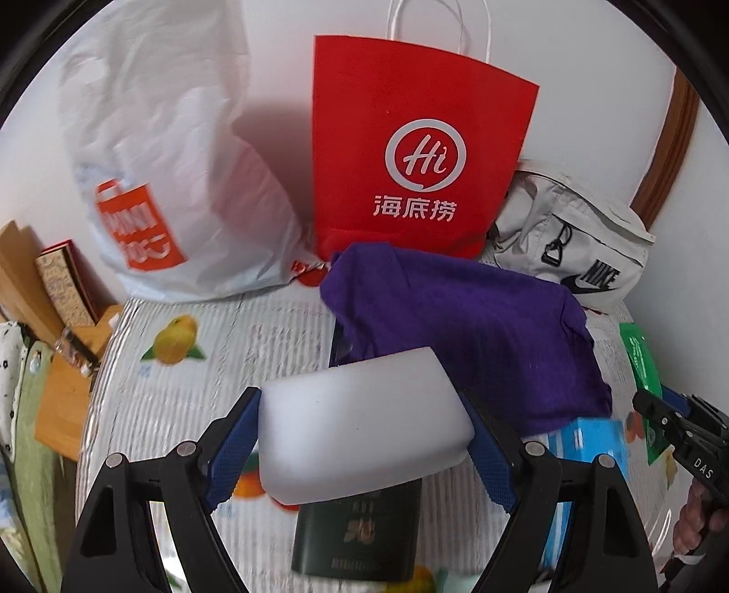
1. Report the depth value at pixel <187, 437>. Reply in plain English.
Pixel <187, 437> sits 21.0 cm from the camera.
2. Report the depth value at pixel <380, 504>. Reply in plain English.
Pixel <380, 504> sits 14.9 cm from the camera.
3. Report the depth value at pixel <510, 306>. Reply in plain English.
Pixel <510, 306> sits 34.0 cm from the camera.
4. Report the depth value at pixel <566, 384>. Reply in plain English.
Pixel <566, 384> sits 27.4 cm from the camera.
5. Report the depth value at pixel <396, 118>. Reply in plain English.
Pixel <396, 118> sits 21.1 cm from the camera.
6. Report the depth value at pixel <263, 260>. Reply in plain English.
Pixel <263, 260> sits 28.0 cm from the camera.
